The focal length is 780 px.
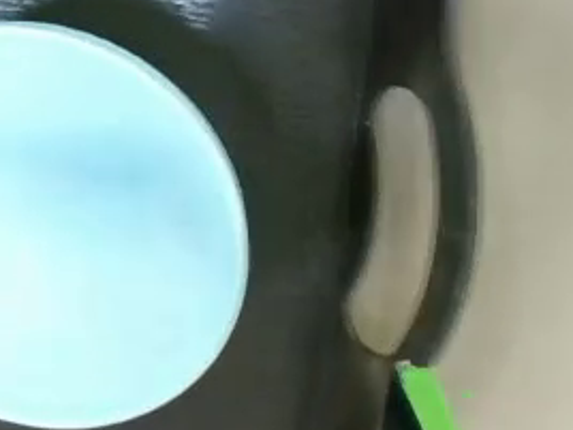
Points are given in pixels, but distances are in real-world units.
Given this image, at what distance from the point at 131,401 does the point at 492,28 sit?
149 mm

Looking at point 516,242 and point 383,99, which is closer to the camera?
point 383,99

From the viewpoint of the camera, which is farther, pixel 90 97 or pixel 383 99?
pixel 383 99

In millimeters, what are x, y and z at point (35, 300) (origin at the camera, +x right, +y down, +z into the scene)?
(-64, 23, 193)

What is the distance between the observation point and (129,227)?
18.4cm

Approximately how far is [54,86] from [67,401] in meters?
0.088

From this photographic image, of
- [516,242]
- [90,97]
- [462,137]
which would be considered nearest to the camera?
[90,97]

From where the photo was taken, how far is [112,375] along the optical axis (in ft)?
0.654

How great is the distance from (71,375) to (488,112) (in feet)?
0.474

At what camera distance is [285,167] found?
0.237 meters

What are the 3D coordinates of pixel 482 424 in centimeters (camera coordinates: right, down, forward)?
(7.5, 7.8, 28.0)

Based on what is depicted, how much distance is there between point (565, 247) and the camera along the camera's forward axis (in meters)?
0.252

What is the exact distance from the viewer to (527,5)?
220 mm

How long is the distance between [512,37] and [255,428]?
0.160m

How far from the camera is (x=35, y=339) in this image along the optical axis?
19.7cm

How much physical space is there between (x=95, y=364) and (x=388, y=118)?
0.353ft

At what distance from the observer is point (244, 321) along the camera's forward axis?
257 millimetres

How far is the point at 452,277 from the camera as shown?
8.35 inches

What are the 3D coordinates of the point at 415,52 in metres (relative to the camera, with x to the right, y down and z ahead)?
(0.036, -0.044, 0.207)

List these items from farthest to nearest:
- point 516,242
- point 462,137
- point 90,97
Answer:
point 516,242 > point 462,137 > point 90,97

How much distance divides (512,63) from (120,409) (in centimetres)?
15.2

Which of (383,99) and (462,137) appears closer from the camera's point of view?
(462,137)

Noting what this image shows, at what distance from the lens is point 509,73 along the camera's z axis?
0.229 metres
